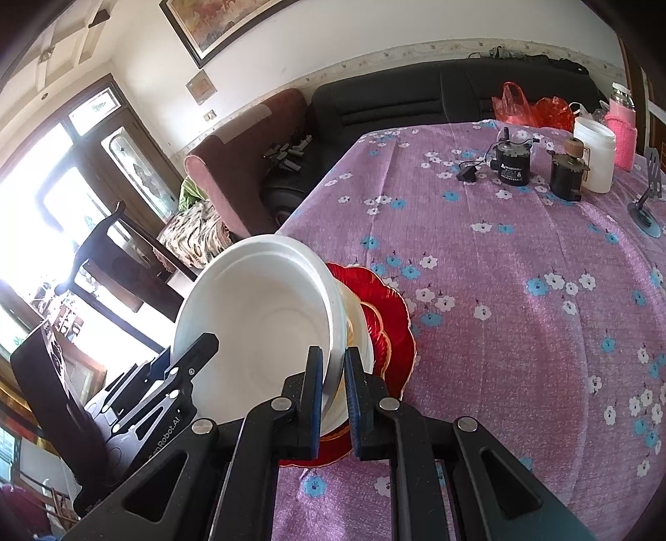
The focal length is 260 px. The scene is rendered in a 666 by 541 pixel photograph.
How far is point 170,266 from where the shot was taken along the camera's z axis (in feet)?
7.37

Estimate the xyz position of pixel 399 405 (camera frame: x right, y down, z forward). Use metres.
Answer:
(0.024, 0.040, 0.077)

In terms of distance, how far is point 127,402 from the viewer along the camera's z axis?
0.14m

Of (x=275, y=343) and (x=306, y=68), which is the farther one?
(x=306, y=68)

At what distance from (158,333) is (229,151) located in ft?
5.24

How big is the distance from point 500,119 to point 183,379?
1.27 metres

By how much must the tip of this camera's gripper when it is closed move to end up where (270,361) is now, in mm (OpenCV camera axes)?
(-52, 28, 84)

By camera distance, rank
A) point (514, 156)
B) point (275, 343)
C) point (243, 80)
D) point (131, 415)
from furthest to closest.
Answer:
point (243, 80) > point (514, 156) > point (275, 343) > point (131, 415)

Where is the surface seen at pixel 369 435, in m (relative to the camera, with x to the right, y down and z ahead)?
(0.013, 0.046, 0.069)

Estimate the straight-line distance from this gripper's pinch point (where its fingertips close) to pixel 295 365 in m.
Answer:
0.08

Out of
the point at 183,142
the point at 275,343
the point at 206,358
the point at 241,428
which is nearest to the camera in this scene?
the point at 241,428

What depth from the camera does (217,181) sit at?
1110mm

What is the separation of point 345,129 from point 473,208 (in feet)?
4.44

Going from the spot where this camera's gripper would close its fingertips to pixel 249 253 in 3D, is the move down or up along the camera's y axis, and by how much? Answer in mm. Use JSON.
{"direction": "up", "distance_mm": 63}

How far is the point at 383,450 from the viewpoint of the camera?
0.214ft

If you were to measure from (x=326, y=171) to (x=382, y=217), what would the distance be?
1.08 m

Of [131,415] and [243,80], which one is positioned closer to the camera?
[131,415]

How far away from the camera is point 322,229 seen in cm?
38.8

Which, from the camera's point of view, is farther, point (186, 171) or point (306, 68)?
point (306, 68)

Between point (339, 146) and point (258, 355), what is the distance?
1.54 metres

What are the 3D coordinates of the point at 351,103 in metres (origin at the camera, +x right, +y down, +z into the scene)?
(0.132, -1.089, 1.229)

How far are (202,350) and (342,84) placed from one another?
65.32 inches

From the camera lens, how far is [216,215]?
5.582 feet

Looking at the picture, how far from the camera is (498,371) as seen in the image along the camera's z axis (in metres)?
0.18

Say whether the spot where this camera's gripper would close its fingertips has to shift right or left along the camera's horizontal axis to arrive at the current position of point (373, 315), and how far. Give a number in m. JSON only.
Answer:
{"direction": "right", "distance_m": 0.040}

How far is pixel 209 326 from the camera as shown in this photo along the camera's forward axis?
20.4cm

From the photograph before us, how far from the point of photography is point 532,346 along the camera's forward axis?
17.5 centimetres
